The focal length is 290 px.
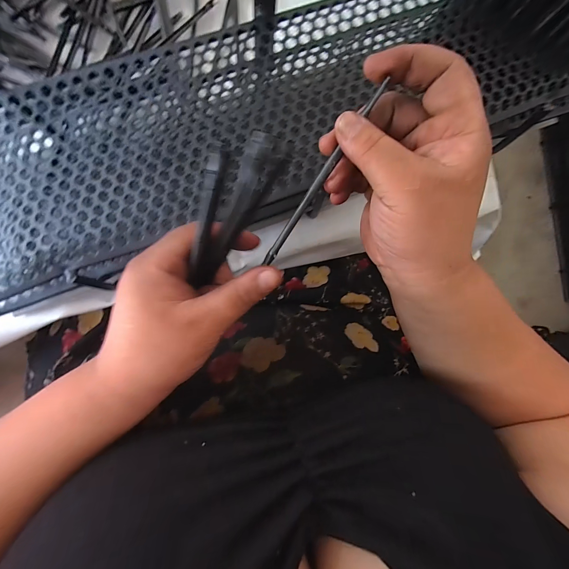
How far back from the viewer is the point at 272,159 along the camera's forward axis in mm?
221

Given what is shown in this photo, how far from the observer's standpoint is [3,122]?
0.21m

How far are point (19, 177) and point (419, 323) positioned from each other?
1.033ft

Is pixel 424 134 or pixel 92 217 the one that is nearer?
pixel 424 134

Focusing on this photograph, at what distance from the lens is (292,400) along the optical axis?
0.22 meters

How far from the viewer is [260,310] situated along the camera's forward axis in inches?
12.30

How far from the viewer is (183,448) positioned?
0.16 metres

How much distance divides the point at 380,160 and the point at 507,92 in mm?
184

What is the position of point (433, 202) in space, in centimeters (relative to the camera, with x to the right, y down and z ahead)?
(7.5, -4.1, 14.3)

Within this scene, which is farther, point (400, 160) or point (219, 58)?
point (219, 58)

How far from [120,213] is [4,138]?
0.10 meters

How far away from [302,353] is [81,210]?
207 millimetres

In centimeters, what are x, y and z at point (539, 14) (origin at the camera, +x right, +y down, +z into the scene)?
(20.4, -21.6, 22.8)

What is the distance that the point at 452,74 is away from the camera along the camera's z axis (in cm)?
14.4

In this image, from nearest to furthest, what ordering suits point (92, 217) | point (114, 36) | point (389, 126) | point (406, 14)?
point (389, 126) → point (92, 217) → point (406, 14) → point (114, 36)

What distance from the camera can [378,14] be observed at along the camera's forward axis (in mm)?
232

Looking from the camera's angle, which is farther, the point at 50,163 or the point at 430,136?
the point at 50,163

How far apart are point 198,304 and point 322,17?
9.78 inches

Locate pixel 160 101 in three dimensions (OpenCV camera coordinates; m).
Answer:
(-0.094, -0.139, 0.216)

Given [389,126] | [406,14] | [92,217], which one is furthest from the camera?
[406,14]

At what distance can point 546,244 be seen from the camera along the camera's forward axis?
0.89m

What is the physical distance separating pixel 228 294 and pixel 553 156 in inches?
44.93

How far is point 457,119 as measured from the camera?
0.15 m
